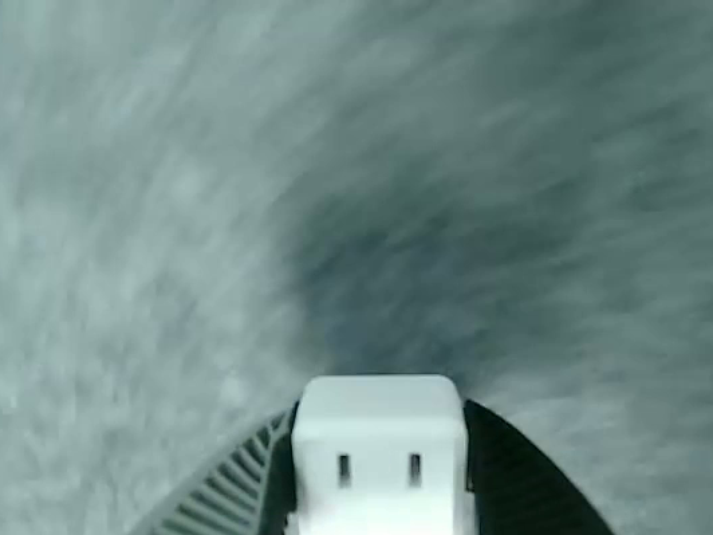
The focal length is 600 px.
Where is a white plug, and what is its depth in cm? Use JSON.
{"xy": [378, 439], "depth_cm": 10.7}
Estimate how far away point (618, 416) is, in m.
0.140
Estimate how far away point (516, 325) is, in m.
0.132
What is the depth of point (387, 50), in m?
0.112
